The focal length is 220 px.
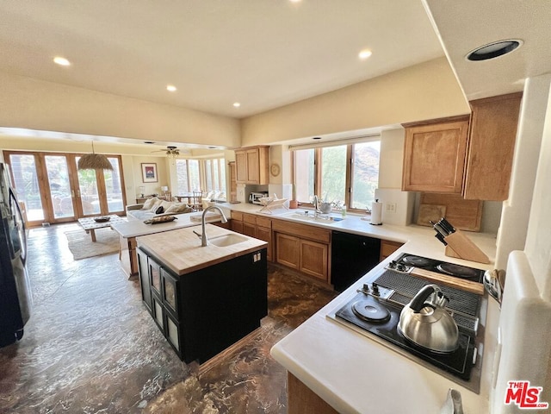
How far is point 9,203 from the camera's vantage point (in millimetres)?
2195

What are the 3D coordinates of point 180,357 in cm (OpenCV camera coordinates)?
(-78, 123, 182)

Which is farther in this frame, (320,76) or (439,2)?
(320,76)

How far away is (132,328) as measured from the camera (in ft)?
7.56

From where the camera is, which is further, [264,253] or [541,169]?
[264,253]

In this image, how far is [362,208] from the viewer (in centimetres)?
335

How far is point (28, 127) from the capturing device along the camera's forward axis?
239 centimetres

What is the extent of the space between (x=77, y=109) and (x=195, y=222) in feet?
6.46

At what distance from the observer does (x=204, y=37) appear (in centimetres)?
173

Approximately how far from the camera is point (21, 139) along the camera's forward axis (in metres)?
5.87

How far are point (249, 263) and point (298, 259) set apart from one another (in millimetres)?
1315

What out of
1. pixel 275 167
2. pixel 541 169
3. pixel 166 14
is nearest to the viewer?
pixel 541 169

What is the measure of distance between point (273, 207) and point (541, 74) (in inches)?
120

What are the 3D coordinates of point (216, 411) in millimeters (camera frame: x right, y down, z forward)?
(-394, 1367, 1486)

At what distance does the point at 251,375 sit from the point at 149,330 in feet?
3.97

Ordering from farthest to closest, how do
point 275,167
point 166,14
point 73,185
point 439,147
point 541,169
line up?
point 73,185, point 275,167, point 439,147, point 166,14, point 541,169

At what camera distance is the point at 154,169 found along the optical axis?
8.92 m

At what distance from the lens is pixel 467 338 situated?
0.86 metres

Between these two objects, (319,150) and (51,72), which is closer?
(51,72)

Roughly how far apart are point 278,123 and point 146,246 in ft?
8.56

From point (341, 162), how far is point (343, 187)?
0.39 m

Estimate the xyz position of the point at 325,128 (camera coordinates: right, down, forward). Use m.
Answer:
(0.68, -1.06, 2.99)

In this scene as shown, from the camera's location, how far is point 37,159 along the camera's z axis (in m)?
6.37
